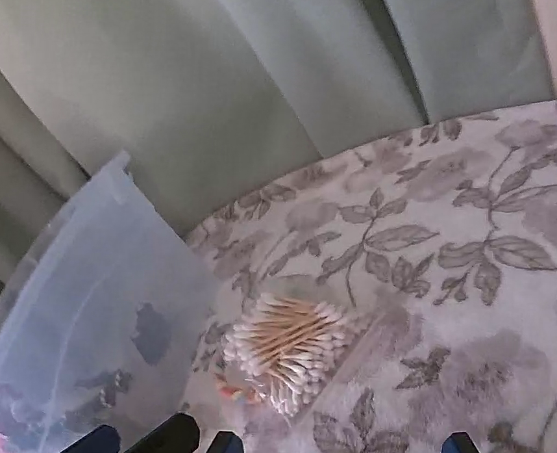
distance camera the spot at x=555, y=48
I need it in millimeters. about 277 millimeters
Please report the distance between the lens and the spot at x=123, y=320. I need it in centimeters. about 28.6 centimeters
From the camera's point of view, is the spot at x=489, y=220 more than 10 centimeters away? yes
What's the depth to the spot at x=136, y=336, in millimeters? about 294 millimeters
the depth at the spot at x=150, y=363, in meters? about 0.297 meters
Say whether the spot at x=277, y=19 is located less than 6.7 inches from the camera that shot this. no
